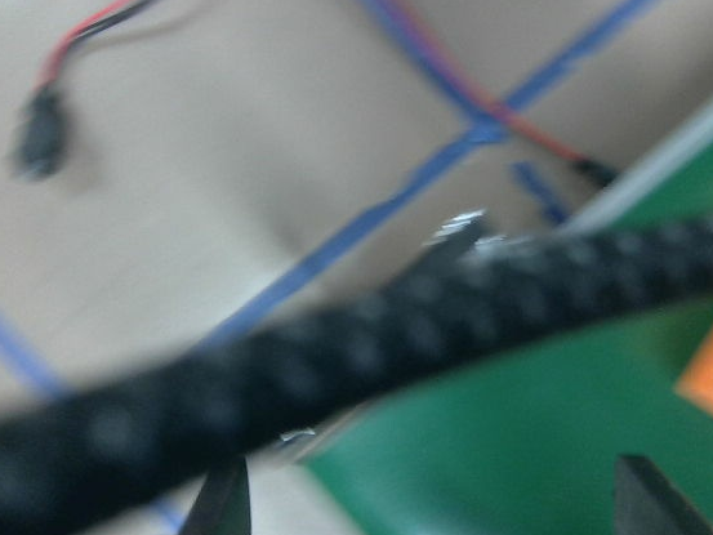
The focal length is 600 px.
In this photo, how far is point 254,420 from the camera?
0.599 feet

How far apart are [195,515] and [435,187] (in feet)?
0.625

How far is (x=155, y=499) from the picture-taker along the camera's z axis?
0.171 meters

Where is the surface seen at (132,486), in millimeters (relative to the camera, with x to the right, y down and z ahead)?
(-60, 59, 164)

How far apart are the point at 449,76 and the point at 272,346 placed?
0.498 ft

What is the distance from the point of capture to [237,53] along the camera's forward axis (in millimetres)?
272

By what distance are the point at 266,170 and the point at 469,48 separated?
0.109 m

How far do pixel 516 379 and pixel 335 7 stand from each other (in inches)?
7.12

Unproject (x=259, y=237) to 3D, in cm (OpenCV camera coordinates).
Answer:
(-4.5, -1.4, 28.1)

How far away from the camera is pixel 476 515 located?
0.721 feet

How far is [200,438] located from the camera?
173mm

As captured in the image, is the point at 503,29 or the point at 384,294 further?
the point at 503,29

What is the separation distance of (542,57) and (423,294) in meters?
0.136

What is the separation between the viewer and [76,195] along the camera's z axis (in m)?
0.281

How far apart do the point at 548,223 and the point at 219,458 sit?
18.1 centimetres

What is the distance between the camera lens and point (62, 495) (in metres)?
0.154

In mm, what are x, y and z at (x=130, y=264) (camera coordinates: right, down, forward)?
(-105, -1, 284)

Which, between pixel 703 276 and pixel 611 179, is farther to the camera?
pixel 611 179

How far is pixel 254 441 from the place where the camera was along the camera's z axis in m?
0.183

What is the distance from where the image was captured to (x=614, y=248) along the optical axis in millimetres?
206
